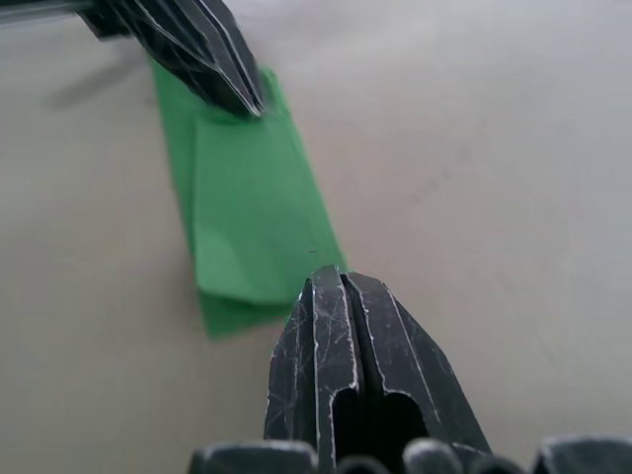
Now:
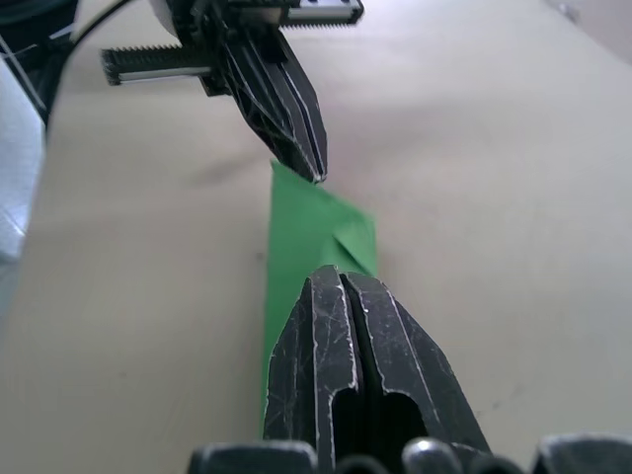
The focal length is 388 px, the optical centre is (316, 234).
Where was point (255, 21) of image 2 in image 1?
out of view
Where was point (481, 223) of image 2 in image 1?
[397, 48]
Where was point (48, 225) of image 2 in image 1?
out of view
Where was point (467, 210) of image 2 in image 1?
[380, 40]
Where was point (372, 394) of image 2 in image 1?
on the gripper
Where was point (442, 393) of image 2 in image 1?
on the gripper
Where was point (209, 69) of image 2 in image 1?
moved
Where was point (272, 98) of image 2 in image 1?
moved
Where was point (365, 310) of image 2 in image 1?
on the gripper
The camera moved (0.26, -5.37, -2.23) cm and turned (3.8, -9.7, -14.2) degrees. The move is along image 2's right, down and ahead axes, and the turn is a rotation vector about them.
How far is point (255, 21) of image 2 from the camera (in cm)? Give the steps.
Same point in image 1: out of view, so can't triangulate
Depth ≈ 16.4 cm
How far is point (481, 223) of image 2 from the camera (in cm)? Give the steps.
Same point in image 1: (397, 48)
Lens distortion: small
Corrected for the turn = (397, 48) rotated by (-3.8, 9.7, 14.2) degrees = (507, 103)
Parallax in y = 103 - 223 = -120 px
Pixels from centre = 103 - 234 = -131 px
Depth = (focal length * move down - pixels from centre * move ahead) / parallax = (388 * (-5.37) - (-131) * (-2.23)) / (-120) = (-2083.56 - 292.13) / (-120) = -2375.69 / (-120) = 19.8 cm
